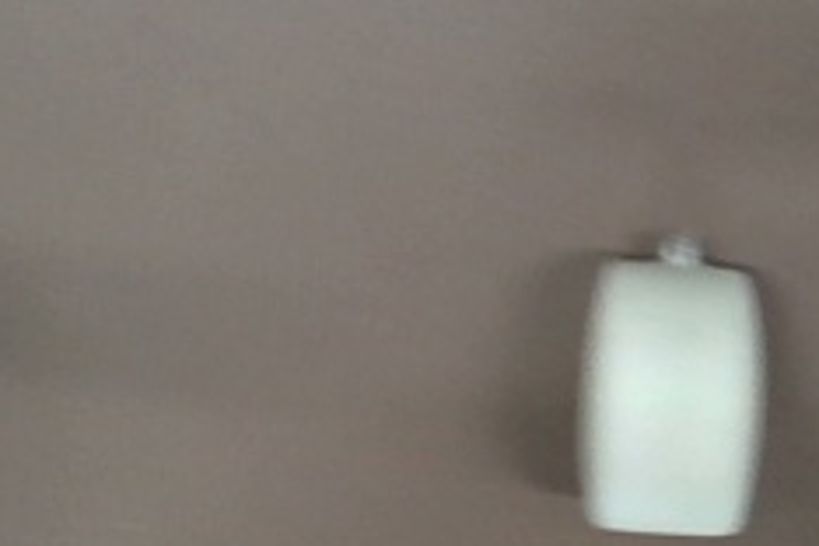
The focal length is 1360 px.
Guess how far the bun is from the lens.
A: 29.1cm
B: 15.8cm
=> A
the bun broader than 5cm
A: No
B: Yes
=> A
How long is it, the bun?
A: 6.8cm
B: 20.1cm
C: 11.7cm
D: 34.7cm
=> A
